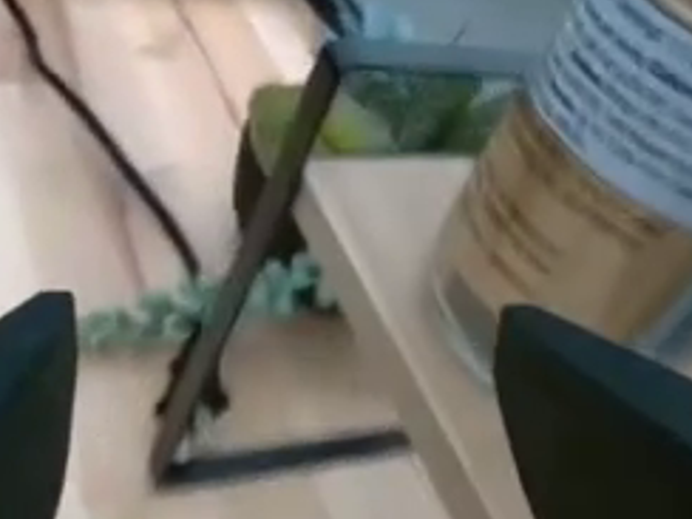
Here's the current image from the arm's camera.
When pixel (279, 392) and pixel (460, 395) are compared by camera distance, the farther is pixel (279, 392).
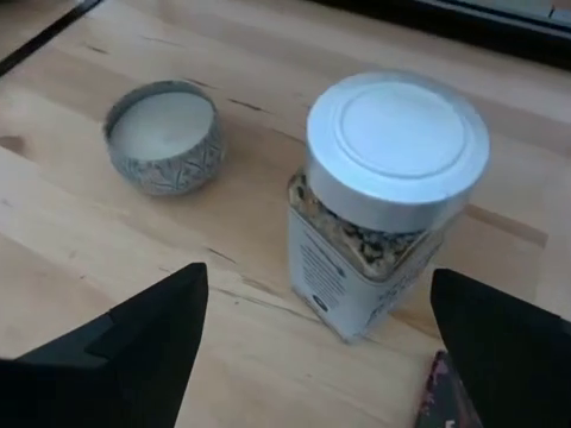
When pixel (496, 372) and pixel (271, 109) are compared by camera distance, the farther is pixel (271, 109).
